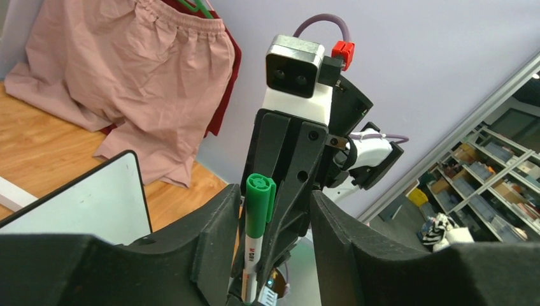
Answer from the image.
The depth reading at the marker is 13.0 centimeters.
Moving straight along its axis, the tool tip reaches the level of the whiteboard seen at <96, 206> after 10.5 centimeters.
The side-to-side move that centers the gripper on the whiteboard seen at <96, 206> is 25.3 centimeters to the left.
